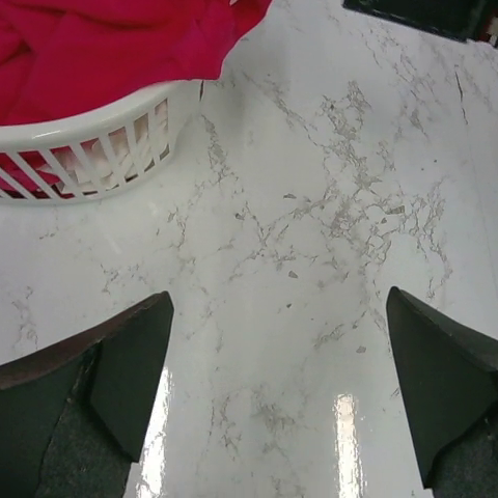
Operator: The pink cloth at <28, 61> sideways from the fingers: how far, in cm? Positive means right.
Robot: -20.7
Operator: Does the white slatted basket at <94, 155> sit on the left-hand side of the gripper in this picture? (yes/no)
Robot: Yes.
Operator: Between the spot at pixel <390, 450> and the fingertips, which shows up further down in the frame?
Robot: The spot at pixel <390, 450>.
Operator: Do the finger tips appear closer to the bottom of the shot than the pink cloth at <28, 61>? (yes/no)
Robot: Yes.
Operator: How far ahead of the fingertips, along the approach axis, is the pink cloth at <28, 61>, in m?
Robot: 0.252
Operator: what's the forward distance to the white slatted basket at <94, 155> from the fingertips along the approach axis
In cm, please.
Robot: 19.4
